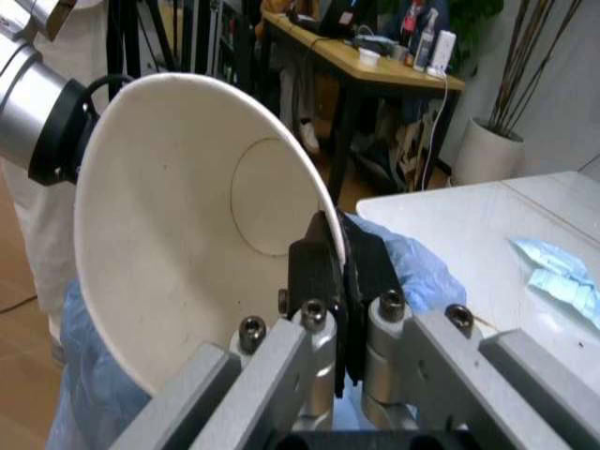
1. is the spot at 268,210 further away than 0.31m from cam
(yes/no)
no
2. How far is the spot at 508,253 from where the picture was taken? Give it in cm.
Estimated at 42.7cm.
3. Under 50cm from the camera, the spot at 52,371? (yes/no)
no
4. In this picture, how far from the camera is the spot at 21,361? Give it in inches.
The camera is 36.2in from the spot at 21,361.
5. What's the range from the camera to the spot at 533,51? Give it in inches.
85.6in from the camera.
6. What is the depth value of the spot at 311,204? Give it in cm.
Roughly 15.1cm.
